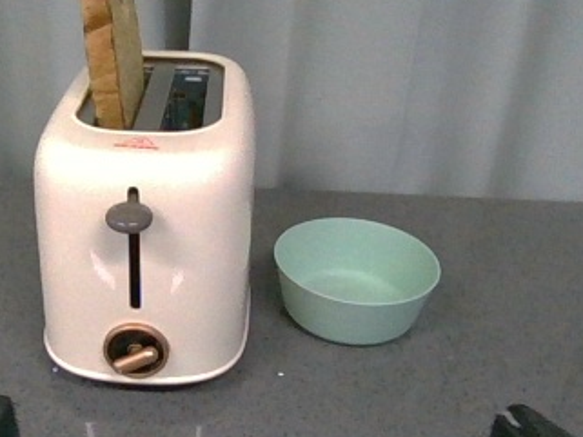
Q1. How far is the cream toaster located at x=146, y=245 from me, looking through this camera (metres)?
A1. ~0.390 metres

Q2. depth from camera for point x=149, y=97
(Unit: metres)
A2. ~0.489 metres

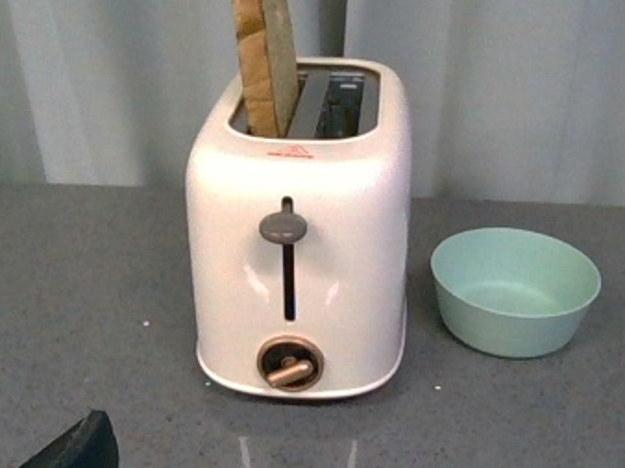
Q3. How far is the white toaster located at x=298, y=250 from me, looking through this camera (metres)?
A3. ~0.396 metres

Q4. depth from camera for the mint-green bowl located at x=514, y=291
(Unit: metres)
A4. ~0.572 metres

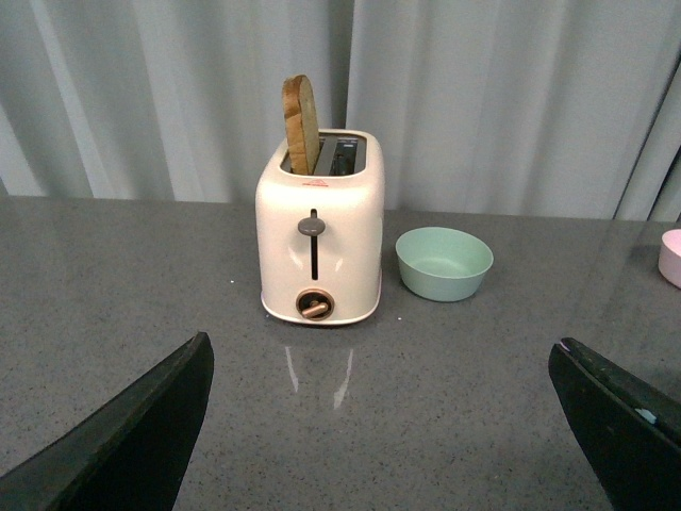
Q5. How far is the toaster located at x=319, y=243 from me, looking through this camera (metres)?
A5. ~0.399 metres

Q6. depth from camera for point x=288, y=175
(Unit: metres)
A6. ~0.415 metres

